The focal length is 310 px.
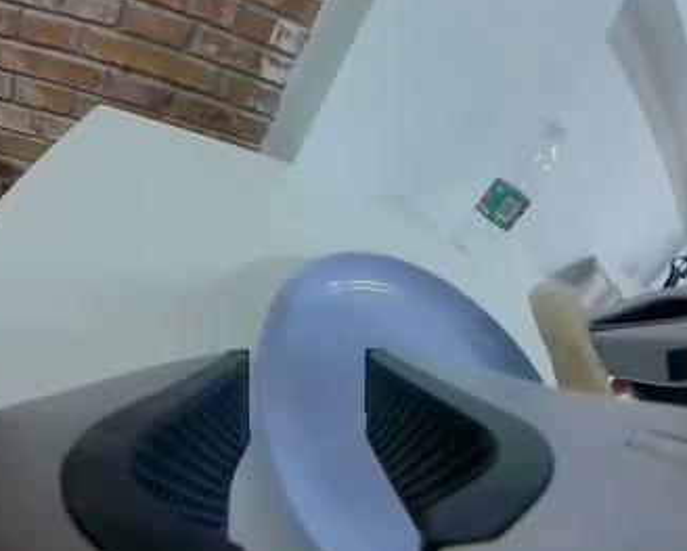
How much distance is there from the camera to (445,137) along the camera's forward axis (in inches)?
17.28

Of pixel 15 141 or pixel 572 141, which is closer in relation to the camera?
pixel 15 141

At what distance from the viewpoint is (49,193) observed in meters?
0.166

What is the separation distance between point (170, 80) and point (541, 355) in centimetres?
68.0

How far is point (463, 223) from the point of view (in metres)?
0.474

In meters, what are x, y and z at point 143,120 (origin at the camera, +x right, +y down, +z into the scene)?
(-0.230, -0.171, 0.289)

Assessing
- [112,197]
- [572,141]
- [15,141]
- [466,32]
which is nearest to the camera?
[112,197]

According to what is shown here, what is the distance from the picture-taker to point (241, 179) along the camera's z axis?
316 mm

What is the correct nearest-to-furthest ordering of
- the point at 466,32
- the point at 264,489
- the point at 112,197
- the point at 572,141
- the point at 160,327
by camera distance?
the point at 264,489
the point at 160,327
the point at 112,197
the point at 466,32
the point at 572,141

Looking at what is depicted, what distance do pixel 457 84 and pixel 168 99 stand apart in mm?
468

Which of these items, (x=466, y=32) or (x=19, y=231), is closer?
(x=19, y=231)

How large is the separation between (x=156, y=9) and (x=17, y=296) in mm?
471

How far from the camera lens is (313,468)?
15.3 centimetres

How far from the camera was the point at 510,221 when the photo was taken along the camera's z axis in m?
0.425

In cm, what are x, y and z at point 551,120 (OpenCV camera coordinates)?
(38.3, -25.7, 47.4)

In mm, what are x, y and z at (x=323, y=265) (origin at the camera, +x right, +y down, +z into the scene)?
(-14, -7, 232)

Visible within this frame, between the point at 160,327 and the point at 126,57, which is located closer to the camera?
the point at 160,327

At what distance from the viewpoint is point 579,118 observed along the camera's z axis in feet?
2.460

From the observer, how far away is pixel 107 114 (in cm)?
26.1

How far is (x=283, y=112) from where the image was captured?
475 millimetres

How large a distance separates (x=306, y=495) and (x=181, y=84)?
563 mm

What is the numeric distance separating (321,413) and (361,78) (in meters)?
0.358

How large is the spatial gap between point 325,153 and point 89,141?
28.7 centimetres
